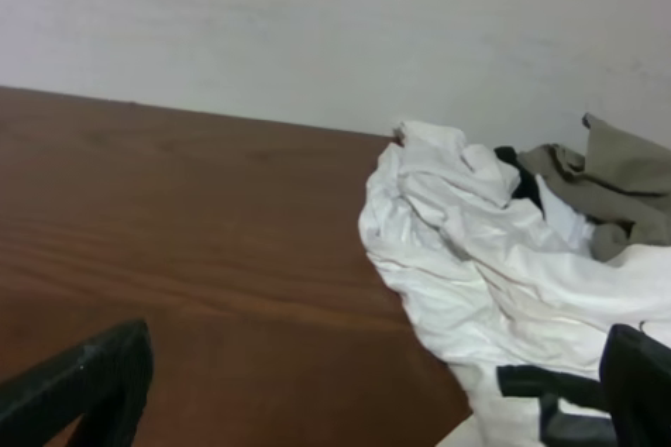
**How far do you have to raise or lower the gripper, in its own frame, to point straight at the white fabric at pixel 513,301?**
131 mm down

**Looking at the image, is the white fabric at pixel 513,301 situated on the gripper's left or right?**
right

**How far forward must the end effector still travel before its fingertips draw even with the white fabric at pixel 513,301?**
188 mm

